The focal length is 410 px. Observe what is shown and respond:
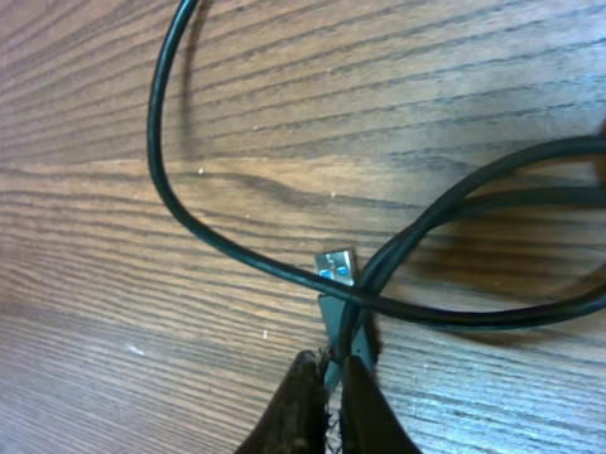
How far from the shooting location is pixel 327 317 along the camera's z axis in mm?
135

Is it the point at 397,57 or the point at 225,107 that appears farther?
the point at 225,107

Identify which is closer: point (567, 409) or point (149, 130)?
point (567, 409)

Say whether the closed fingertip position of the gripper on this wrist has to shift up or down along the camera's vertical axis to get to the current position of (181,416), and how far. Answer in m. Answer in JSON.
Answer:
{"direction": "down", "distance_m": 0.047}

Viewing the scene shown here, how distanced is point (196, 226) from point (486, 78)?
109 mm

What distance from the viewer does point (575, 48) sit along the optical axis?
0.309 feet

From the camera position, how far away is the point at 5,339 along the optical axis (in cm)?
24.2

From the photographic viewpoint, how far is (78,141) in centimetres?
18.9

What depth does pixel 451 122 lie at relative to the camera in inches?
4.36

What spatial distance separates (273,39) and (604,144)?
0.10 meters

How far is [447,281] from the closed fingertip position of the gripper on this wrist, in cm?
4.5

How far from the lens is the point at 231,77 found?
5.70 inches

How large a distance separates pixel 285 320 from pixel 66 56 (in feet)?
0.49

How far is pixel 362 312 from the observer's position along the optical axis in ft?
0.42

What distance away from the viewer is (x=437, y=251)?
0.12 meters

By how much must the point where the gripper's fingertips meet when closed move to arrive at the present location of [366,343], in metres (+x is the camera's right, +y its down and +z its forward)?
(0.012, 0.003, 0.036)

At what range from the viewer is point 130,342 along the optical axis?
190 millimetres

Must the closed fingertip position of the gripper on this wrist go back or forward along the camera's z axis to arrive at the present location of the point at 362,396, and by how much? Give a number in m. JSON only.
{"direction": "back", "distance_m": 0.024}

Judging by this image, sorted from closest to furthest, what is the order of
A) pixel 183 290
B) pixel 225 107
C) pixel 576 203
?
pixel 576 203 → pixel 225 107 → pixel 183 290

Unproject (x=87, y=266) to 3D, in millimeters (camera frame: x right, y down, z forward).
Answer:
(-99, 18, 198)

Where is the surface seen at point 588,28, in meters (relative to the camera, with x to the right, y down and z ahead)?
(0.069, -0.048, 0.092)

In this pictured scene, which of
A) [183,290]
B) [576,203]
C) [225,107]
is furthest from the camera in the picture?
[183,290]

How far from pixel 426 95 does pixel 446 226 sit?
0.124ft

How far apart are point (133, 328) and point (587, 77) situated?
0.627 ft

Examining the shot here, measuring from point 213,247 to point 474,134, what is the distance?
0.316 feet

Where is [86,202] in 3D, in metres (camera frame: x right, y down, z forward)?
(-0.097, -0.011, 0.192)

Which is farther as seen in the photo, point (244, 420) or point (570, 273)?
point (244, 420)
